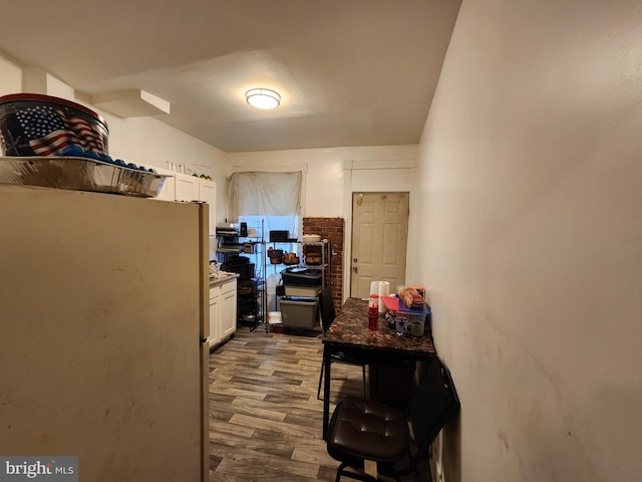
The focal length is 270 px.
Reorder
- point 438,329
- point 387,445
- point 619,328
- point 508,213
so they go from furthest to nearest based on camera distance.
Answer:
1. point 438,329
2. point 387,445
3. point 508,213
4. point 619,328

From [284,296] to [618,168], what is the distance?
375 cm

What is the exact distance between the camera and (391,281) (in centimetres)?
401

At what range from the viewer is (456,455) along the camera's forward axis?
3.84ft

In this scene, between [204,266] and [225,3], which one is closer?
[204,266]

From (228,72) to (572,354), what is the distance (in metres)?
2.49

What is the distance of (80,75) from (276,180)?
2.49 meters

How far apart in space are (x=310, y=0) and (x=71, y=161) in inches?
54.7

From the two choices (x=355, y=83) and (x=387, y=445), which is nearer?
(x=387, y=445)

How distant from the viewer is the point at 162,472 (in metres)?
0.91

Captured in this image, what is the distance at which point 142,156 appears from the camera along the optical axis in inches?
115

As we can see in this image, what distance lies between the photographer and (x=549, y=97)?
0.56 metres

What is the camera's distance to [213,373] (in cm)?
281

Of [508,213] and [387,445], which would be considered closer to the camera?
[508,213]

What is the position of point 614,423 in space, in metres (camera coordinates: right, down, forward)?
(0.41, 0.25, 0.38)

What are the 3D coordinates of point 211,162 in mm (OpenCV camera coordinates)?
(-1683, -1206, 4105)

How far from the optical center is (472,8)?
116cm

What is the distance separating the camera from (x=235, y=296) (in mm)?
3688

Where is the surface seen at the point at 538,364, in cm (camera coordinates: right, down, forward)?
(46, 26, 57)

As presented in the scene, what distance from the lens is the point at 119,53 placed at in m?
1.85

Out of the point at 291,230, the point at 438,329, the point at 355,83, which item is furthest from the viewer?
the point at 291,230

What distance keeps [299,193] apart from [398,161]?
156cm

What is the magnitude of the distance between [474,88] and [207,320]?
4.84 feet
